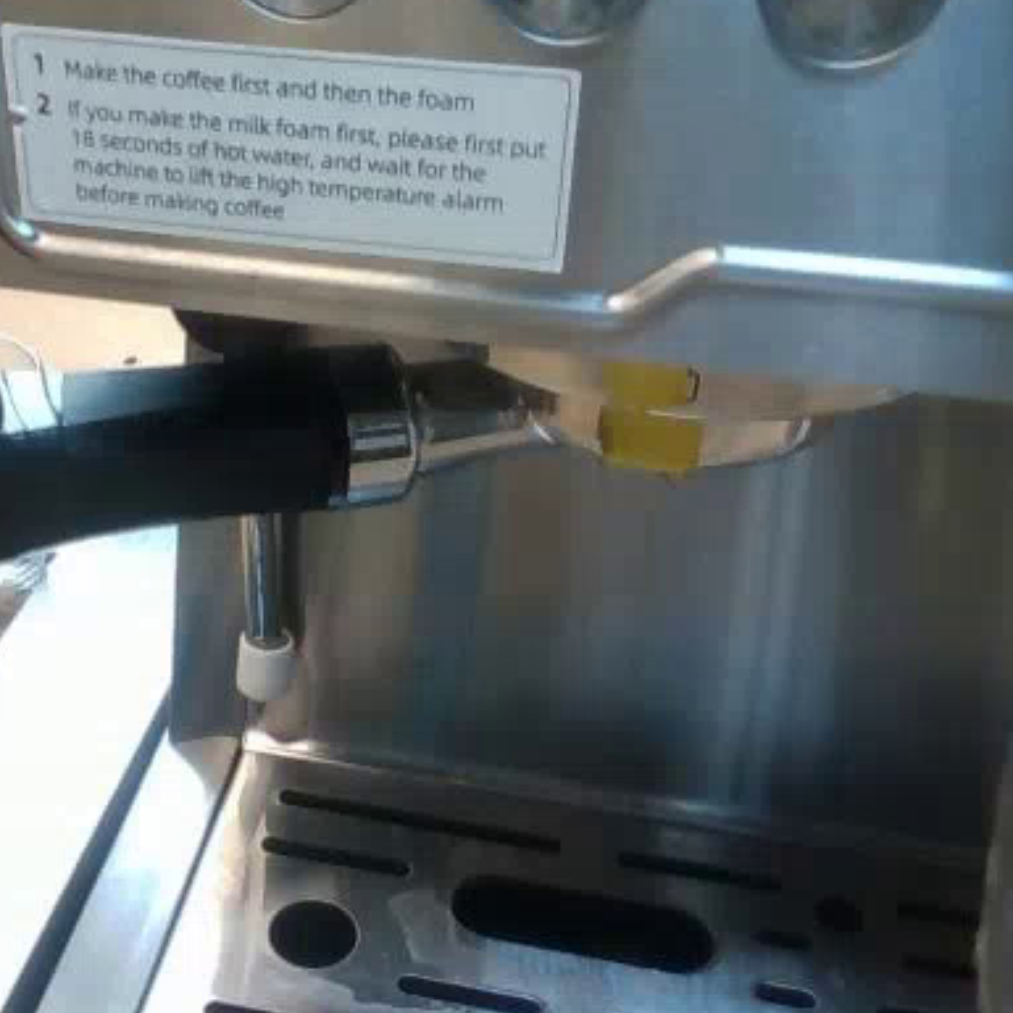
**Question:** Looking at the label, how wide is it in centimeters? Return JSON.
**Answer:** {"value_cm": 2.4}

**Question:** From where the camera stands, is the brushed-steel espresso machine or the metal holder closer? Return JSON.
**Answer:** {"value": "brushed-steel espresso machine"}

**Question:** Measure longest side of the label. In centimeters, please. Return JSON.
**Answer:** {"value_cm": 6.9}

